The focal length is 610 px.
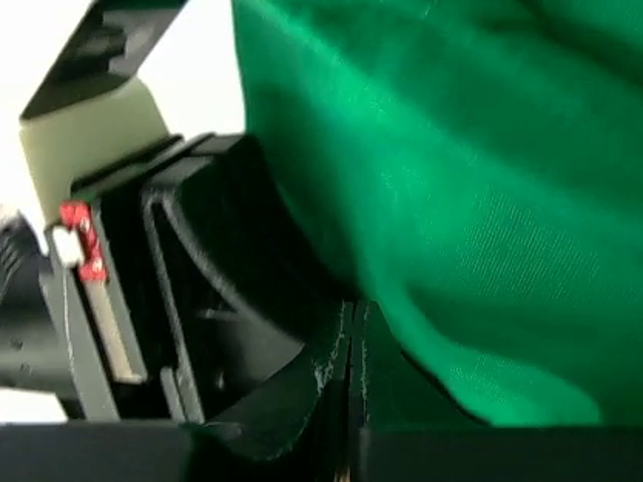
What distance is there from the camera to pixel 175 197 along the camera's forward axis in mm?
153

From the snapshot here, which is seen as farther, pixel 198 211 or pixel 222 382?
pixel 222 382

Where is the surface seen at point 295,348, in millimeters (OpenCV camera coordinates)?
(-7, 30, 171)

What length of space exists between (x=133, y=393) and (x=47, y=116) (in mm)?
77

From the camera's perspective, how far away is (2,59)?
145 mm

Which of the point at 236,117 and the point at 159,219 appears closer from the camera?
the point at 159,219

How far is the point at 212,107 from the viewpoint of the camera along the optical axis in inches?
11.23

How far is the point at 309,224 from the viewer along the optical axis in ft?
0.611

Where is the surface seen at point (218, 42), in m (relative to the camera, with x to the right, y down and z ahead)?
(-0.040, -0.078, 0.242)

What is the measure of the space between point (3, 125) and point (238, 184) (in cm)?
5.8

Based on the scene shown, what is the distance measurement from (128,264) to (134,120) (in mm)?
48

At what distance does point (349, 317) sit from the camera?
131 mm

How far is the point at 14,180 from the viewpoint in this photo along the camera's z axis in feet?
0.520

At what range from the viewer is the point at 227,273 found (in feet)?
0.522

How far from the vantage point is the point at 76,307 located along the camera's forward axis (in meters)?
0.161

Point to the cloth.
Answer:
(577, 170)
